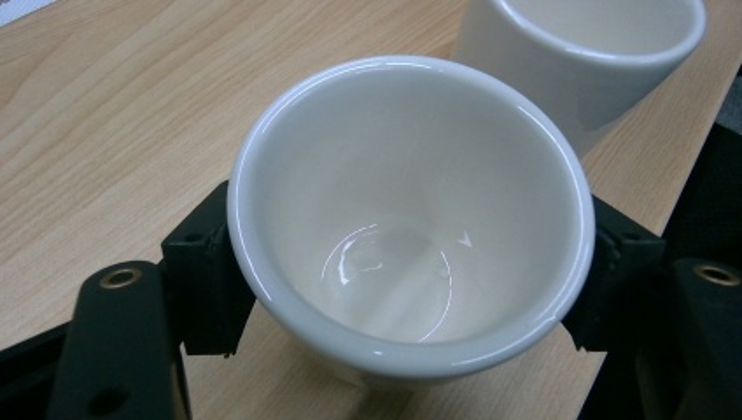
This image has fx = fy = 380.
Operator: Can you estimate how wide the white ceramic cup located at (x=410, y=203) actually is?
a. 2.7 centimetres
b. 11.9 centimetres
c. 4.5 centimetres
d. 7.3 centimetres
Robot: d. 7.3 centimetres
